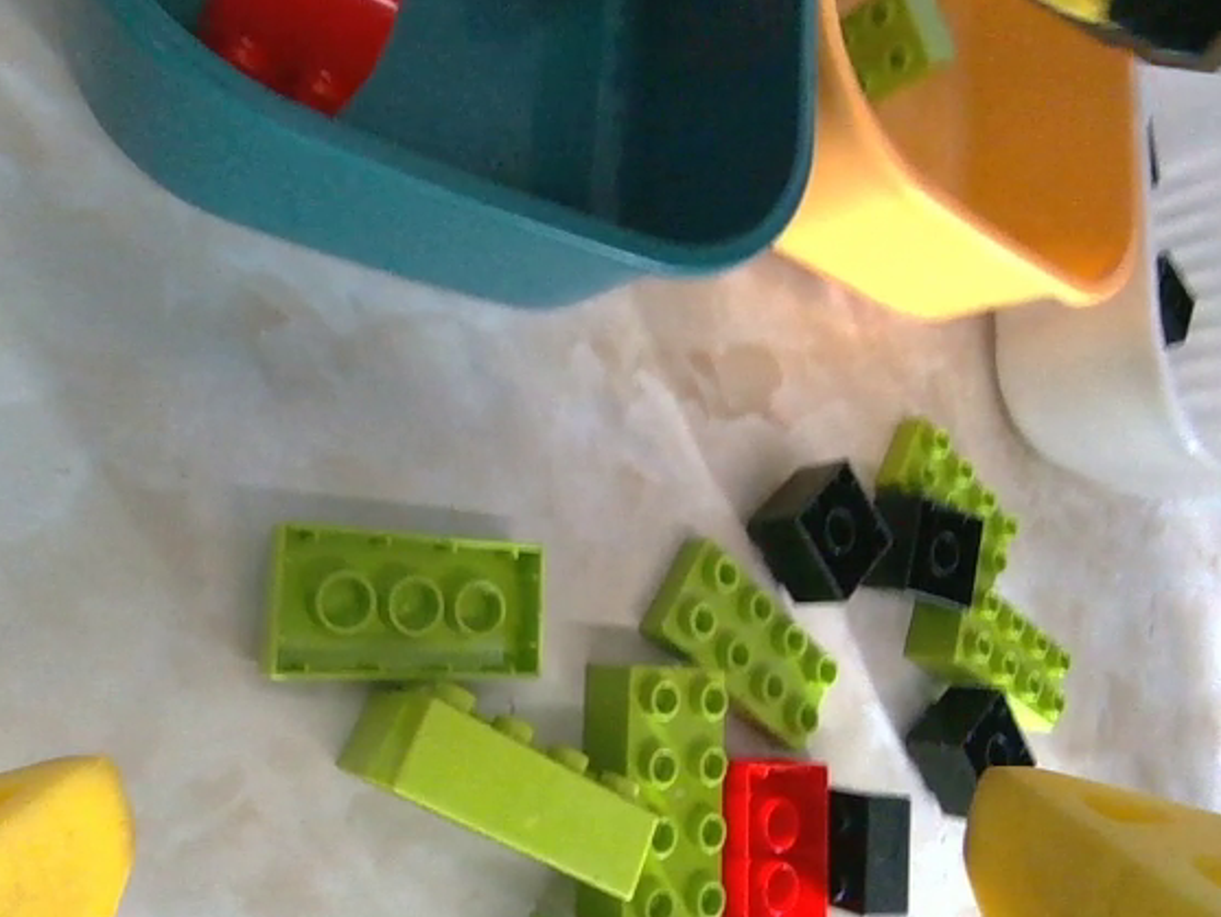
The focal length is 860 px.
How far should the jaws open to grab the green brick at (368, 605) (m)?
Maybe 0.031 metres.
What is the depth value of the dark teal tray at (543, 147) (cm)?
23.7 centimetres, roughly.
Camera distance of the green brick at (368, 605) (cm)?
It's 18.4 centimetres away.
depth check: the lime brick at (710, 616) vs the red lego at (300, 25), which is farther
The lime brick, I'd say.
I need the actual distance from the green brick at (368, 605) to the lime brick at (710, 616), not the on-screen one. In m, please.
0.097 metres or so.
